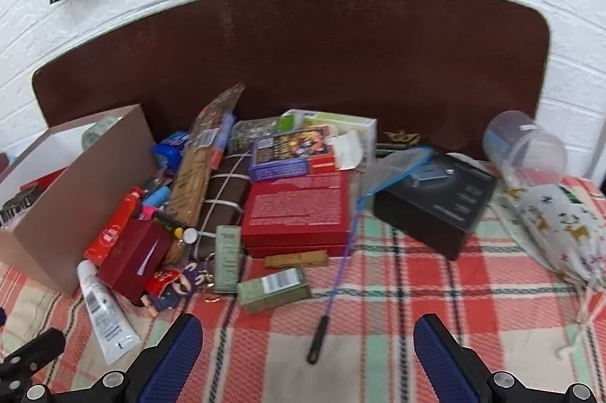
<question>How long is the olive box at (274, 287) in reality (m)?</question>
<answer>Looks like 0.061 meters.</answer>
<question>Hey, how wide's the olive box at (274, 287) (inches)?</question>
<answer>Looks like 1.2 inches.</answer>
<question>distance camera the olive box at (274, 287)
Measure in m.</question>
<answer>I'd say 0.256 meters.</answer>
